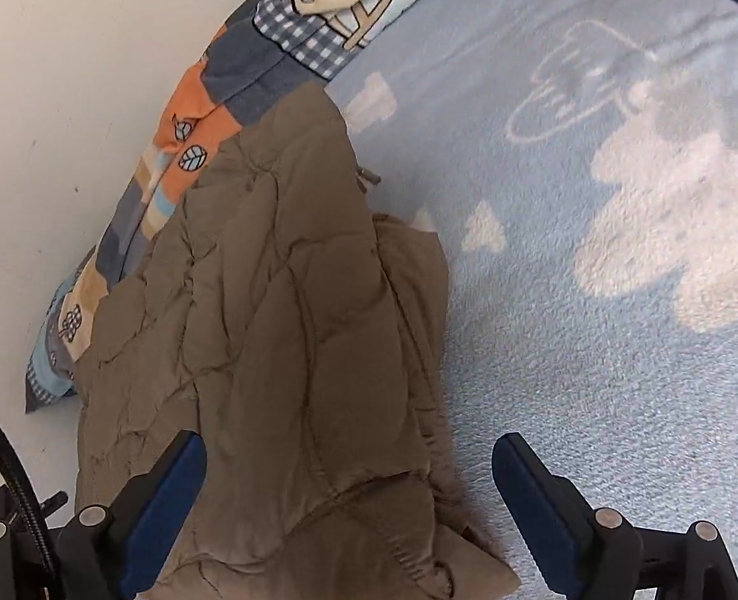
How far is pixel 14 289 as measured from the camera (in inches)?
38.48

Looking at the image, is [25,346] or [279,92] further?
[25,346]

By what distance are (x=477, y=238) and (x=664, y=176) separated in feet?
0.339

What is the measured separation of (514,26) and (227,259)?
0.926ft

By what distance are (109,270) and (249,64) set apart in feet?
1.535

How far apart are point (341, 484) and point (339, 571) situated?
0.029 metres

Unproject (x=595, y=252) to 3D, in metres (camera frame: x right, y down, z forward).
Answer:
(0.097, -0.022, 0.146)

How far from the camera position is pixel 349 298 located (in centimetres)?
13.8

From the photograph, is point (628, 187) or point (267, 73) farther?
point (267, 73)

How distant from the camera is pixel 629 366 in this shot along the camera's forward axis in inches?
4.75

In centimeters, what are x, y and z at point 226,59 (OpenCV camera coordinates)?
(-17.6, -31.2, 40.5)

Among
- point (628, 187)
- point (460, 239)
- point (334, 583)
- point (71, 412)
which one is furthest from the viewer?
point (71, 412)

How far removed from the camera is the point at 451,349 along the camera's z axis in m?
0.182

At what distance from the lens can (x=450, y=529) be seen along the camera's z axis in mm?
110

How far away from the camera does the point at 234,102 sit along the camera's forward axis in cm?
43.7

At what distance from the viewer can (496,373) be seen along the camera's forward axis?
161 millimetres

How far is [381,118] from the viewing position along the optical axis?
0.314m

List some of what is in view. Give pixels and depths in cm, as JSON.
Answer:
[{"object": "quilt", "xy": [242, 67], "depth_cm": 40.5}, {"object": "coat", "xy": [279, 365], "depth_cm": 13.4}]
